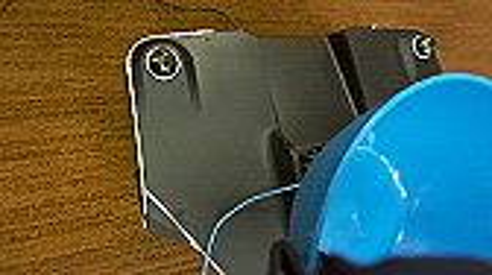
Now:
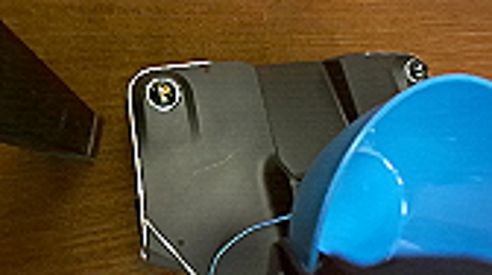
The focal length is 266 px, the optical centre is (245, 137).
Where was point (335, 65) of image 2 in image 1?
[340, 39]
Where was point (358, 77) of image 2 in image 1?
[364, 52]
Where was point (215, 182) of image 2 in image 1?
[215, 154]
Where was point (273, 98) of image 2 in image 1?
[276, 71]
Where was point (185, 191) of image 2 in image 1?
[186, 162]
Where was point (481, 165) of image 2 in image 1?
out of view
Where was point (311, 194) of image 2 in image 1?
on the gripper
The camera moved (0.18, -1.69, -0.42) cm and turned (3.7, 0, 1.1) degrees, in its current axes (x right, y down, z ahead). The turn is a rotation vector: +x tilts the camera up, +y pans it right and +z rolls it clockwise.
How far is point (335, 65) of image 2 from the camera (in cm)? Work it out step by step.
In image 1: (340, 39)
Lens distortion: small
With the camera's turn undone = (340, 39) rotated by (-3.7, 0, -1.1) degrees = (336, 56)
Parallax in y = 56 − 65 = -9 px, too small to triangulate
Depth by eye ≈ 56.8 cm
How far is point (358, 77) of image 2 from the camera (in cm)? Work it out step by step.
In image 1: (364, 52)
Lens distortion: small
With the camera's turn undone = (364, 52) rotated by (-3.7, 0, -1.1) degrees = (360, 68)
Parallax in y = 68 − 77 = -9 px, too small to triangulate
Depth by eye ≈ 55.3 cm
